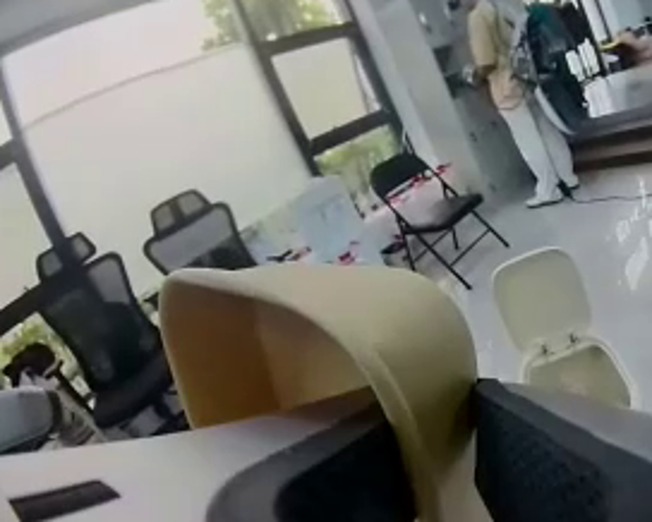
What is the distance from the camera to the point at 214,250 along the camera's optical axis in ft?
6.803

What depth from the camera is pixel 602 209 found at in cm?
165.6

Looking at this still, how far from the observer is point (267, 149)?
2569 millimetres

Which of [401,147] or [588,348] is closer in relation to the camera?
[588,348]

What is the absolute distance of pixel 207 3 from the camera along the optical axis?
2.261 meters

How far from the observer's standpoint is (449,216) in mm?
1773

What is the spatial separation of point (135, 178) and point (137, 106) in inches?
17.60

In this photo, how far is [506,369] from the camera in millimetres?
1212

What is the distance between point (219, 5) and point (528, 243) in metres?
2.635

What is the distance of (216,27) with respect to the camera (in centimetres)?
231.8

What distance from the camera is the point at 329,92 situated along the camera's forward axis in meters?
2.708

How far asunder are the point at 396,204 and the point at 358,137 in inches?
28.41

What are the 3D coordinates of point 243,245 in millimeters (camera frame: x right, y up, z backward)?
(-460, 81, -2119)

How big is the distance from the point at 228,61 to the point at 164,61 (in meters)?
0.432

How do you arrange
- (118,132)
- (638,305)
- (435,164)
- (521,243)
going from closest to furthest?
(638,305), (521,243), (118,132), (435,164)

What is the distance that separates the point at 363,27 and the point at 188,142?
5.319 feet

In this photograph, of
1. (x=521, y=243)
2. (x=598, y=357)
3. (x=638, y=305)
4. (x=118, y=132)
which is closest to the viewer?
(x=598, y=357)

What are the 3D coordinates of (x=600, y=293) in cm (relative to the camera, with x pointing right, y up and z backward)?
(106.9, -17.0, -118.2)

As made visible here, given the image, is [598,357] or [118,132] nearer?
[598,357]

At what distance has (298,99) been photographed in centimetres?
261.4

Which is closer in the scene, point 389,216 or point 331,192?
point 331,192

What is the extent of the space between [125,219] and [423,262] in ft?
6.266

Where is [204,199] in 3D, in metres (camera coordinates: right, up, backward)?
(-0.662, 0.314, -2.033)
